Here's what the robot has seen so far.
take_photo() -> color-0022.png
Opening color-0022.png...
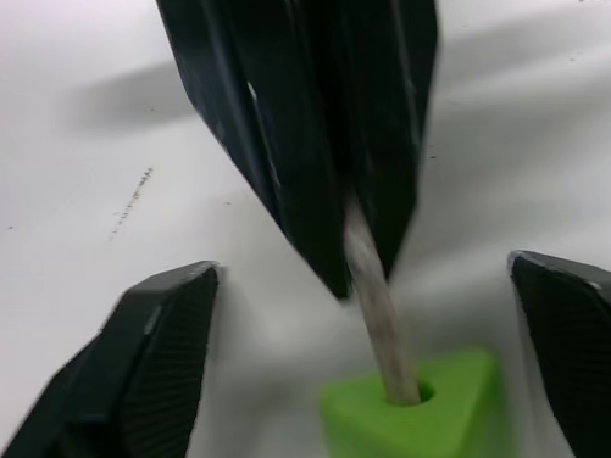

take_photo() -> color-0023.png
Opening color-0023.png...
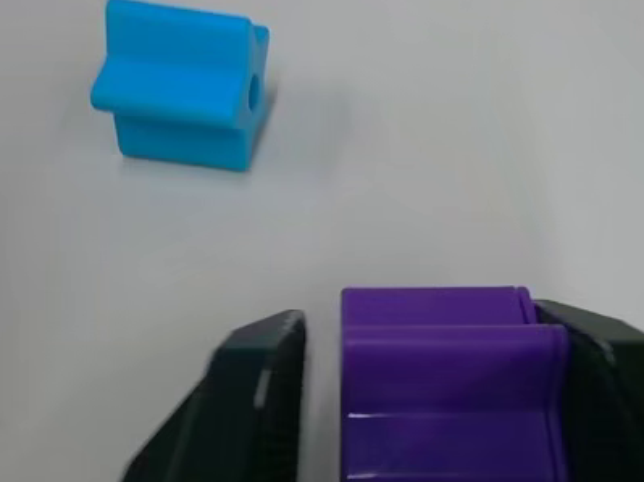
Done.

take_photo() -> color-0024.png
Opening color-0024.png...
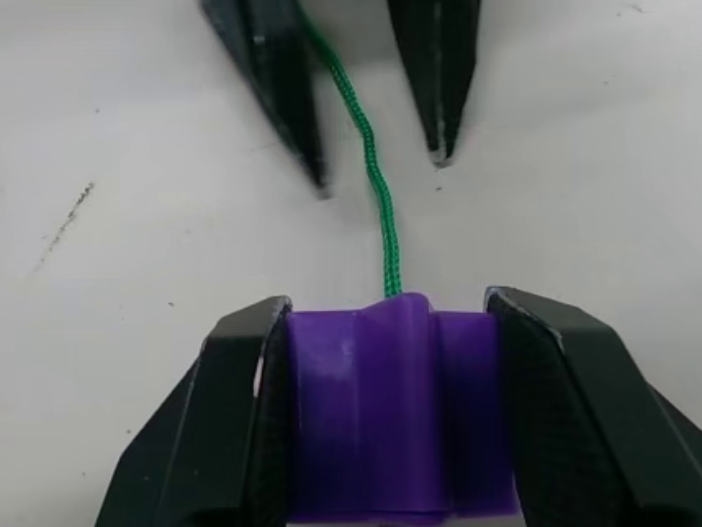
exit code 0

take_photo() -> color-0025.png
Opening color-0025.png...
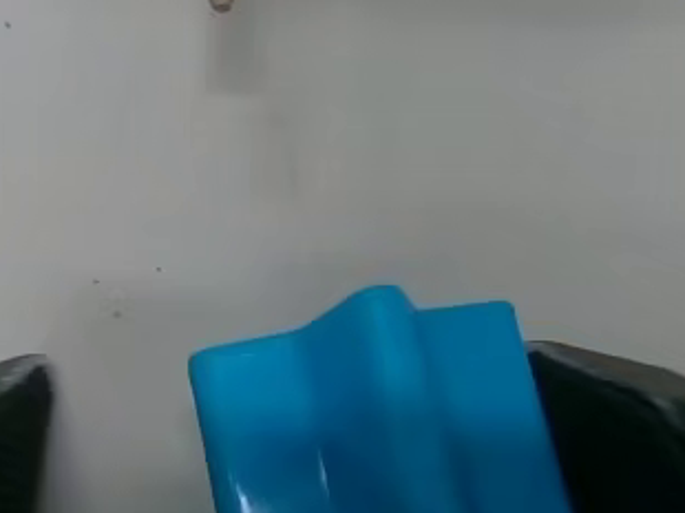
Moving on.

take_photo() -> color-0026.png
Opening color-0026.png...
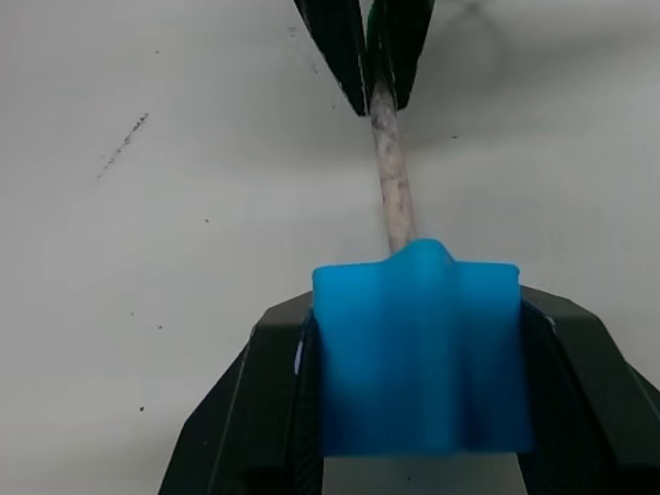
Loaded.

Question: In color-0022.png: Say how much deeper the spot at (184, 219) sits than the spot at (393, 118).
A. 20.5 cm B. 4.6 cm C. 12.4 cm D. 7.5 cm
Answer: B. 4.6 cm

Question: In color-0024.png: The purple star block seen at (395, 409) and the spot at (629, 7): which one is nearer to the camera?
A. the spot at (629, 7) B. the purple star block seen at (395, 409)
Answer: B. the purple star block seen at (395, 409)

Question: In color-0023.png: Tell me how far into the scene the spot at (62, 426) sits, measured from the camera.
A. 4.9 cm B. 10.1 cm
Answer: B. 10.1 cm

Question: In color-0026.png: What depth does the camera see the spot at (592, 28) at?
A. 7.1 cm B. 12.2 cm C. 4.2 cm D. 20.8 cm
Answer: B. 12.2 cm

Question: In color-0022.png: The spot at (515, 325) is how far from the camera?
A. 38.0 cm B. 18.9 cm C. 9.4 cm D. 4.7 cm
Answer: C. 9.4 cm

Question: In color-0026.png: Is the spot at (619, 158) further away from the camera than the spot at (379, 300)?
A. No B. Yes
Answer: B. Yes

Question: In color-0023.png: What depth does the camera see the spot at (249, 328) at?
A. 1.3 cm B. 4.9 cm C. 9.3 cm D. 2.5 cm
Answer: C. 9.3 cm

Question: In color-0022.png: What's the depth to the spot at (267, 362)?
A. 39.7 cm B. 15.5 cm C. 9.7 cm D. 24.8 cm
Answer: C. 9.7 cm

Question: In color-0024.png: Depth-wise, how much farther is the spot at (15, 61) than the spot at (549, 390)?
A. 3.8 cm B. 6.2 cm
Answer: B. 6.2 cm

